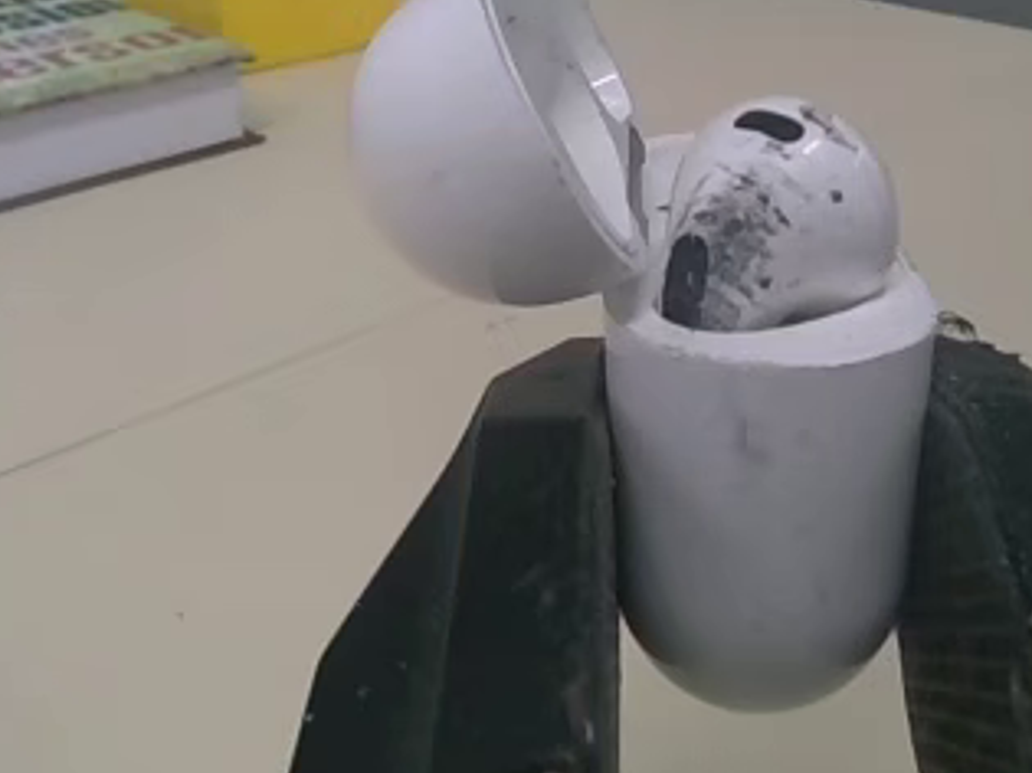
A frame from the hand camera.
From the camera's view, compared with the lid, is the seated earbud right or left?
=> right
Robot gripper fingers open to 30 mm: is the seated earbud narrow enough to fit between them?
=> yes
